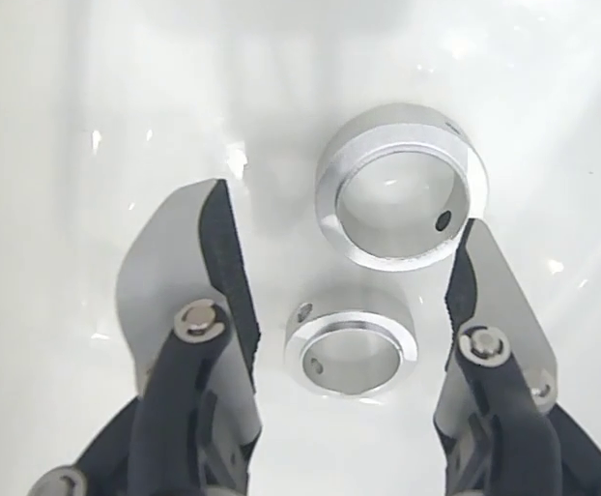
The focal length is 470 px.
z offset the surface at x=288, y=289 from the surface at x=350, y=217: 2.6 cm.
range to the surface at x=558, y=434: 7.6 cm.
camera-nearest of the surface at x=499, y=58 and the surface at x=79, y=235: The surface at x=499, y=58.
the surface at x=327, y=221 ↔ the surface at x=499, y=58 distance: 6.5 cm.
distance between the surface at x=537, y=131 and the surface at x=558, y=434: 8.8 cm.
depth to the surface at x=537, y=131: 12.8 cm.
